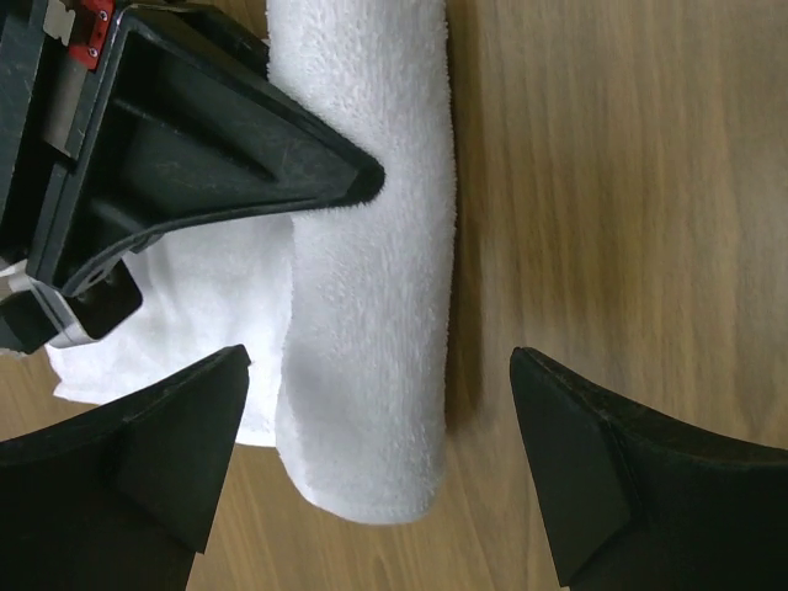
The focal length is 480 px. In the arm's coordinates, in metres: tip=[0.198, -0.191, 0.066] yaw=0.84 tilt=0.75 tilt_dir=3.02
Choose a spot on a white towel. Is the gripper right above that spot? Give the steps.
White towel: pixel (357, 425)
Spot straight below the gripper: (405, 336)
Offset right in the image: about -0.014 m
Offset up in the image: about -0.033 m
Image right, in the arm's axes = (cos(yaw), sin(yaw)) = (cos(0.84), sin(0.84)) = (0.667, 0.745)
Image up, in the arm's axes = (-sin(yaw), cos(yaw)) = (-0.745, 0.667)
Move = offset right * image right + offset up * image up = -0.014 * (0.667, 0.745) + (-0.033) * (-0.745, 0.667) = (0.015, -0.032) m
New position = tip + move = (0.198, -0.191) + (0.015, -0.032) = (0.213, -0.223) m
Distance to move = sqrt(0.015^2 + (-0.032)^2) = 0.035 m
Lined up (within 0.02 m)? 0.035 >= 0.02, so no
